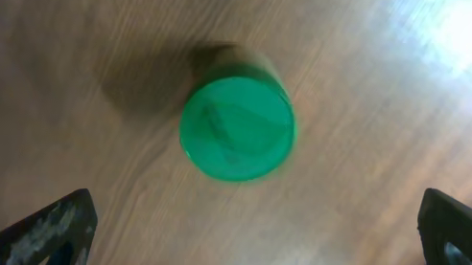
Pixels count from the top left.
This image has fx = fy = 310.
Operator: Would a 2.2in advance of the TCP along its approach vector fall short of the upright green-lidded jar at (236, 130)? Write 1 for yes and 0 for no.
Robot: 1
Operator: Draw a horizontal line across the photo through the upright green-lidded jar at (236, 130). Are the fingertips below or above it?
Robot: Below.
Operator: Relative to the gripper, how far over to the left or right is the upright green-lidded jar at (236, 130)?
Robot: 0.5in left.
